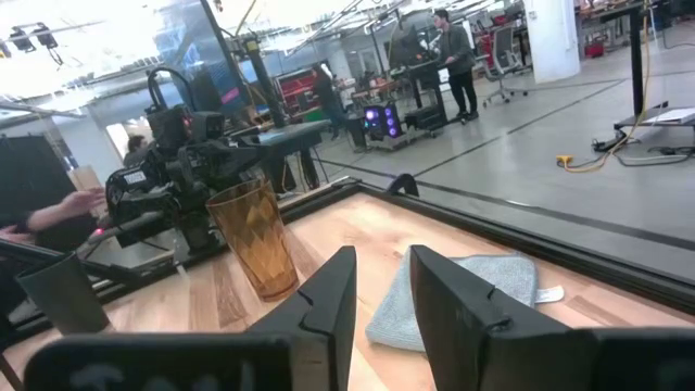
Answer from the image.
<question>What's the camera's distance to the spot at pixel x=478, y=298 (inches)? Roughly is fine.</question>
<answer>3 in</answer>
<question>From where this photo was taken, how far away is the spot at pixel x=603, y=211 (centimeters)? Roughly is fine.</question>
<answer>197 cm</answer>
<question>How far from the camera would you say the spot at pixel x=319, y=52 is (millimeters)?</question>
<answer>5241 mm</answer>
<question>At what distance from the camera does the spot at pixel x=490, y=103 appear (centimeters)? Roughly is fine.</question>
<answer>533 cm</answer>
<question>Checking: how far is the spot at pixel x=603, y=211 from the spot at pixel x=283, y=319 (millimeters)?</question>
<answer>2402 mm</answer>
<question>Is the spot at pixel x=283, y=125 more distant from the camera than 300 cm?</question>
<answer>No</answer>
